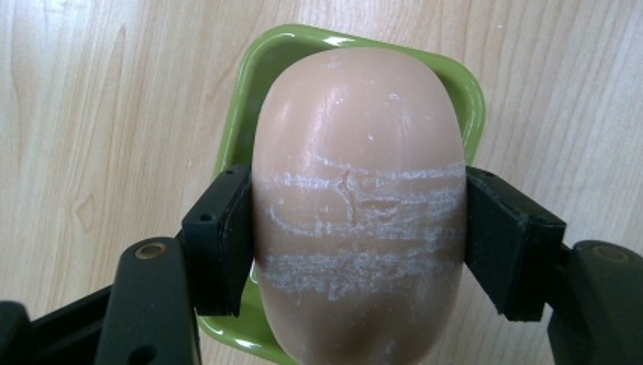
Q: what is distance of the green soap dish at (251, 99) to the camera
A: 123 millimetres
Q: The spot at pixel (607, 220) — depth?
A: 137 millimetres
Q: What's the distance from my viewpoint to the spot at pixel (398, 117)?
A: 67 millimetres
